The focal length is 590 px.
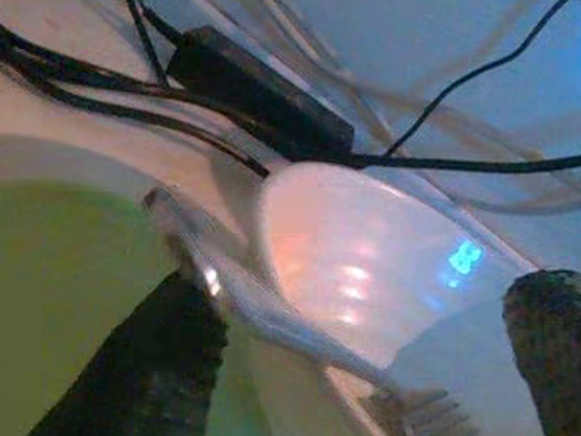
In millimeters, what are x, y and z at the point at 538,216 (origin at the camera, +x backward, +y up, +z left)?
(-411, 0, -177)

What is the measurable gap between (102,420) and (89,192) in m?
0.16

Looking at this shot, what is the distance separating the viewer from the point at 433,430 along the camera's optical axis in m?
0.21

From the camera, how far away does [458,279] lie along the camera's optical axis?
0.23m

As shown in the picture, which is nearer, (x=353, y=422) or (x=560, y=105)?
(x=353, y=422)

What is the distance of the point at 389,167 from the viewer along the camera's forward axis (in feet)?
1.40

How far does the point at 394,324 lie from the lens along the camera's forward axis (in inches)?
8.99

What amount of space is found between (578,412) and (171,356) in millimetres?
55

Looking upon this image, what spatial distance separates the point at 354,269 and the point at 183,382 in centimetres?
14.3

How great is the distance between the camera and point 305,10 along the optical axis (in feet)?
1.36

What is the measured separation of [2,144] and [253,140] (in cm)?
17.1

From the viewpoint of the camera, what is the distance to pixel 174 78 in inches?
15.06

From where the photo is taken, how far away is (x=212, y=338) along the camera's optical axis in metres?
0.08

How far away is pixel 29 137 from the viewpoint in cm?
24.9

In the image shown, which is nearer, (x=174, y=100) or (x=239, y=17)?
(x=174, y=100)

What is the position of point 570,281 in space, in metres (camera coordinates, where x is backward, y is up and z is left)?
(-0.093, -0.011, -0.046)

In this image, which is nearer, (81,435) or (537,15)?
(81,435)

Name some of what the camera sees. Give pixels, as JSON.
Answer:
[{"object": "metal fork", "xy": [289, 321]}]
